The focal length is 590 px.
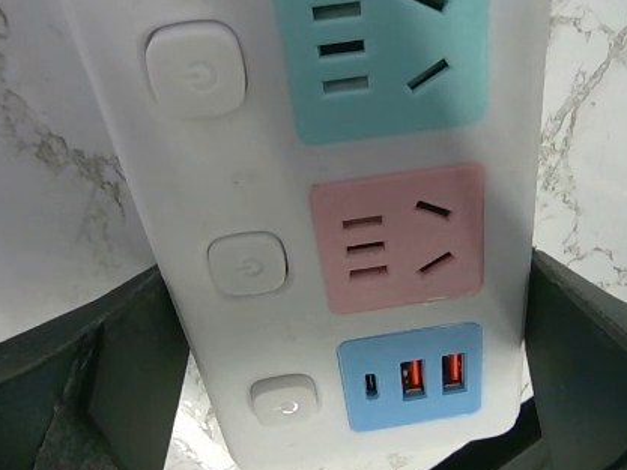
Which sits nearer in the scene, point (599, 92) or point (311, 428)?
point (311, 428)

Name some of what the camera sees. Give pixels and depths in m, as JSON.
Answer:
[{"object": "strip", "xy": [233, 131], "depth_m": 0.101}]

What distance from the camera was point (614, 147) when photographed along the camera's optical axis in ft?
0.672

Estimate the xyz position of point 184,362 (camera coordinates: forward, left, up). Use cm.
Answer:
(14.2, 3.0, -3.0)

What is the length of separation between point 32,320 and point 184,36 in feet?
0.291

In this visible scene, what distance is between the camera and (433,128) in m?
0.103

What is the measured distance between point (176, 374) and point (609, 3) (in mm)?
161

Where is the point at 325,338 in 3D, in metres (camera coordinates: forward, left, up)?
(0.131, -0.003, -0.023)

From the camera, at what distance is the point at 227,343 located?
130 mm

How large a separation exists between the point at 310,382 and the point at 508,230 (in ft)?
0.187

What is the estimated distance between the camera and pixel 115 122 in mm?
100

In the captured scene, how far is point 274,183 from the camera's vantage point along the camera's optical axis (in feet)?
0.354

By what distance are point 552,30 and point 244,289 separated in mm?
118

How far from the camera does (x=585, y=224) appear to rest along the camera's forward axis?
221 mm

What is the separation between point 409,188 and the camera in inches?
4.34

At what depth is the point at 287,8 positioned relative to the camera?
9.0 centimetres

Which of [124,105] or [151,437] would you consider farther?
[151,437]

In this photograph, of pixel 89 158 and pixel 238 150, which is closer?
pixel 238 150
